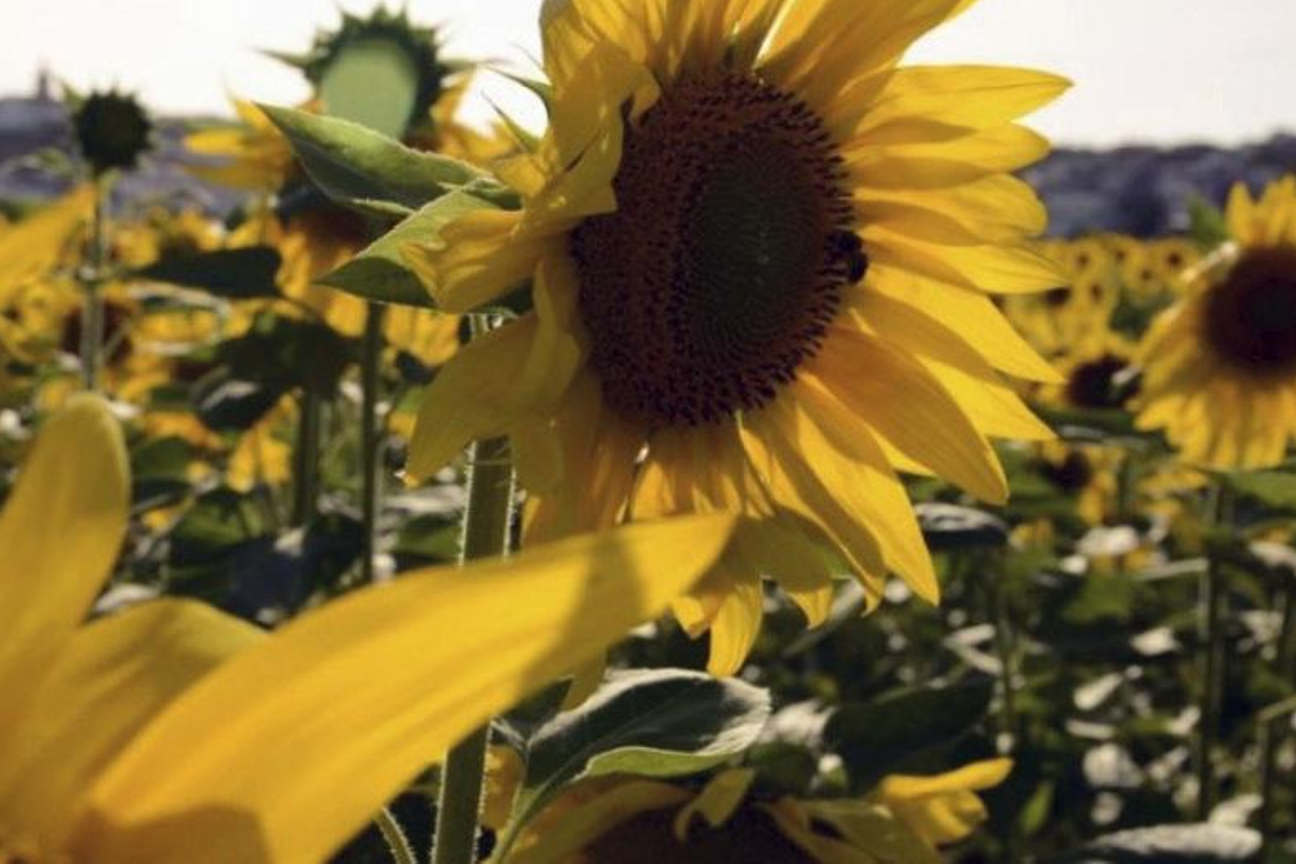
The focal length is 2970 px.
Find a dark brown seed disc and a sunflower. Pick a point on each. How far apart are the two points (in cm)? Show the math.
Dark brown seed disc: pixel (716, 251), depth ≈ 85.8 cm
Sunflower: pixel (761, 234), depth ≈ 87.0 cm
Offset in the image plane ≈ 1.6 cm
Depth offset = 87.0 - 85.8 = 1.2 cm
Distance = √(offset in the image plane² + depth offset²) = √(1.6² + 1.2²) = 2.0 cm
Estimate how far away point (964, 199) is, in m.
0.869
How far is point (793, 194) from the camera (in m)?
0.878
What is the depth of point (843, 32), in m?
0.856
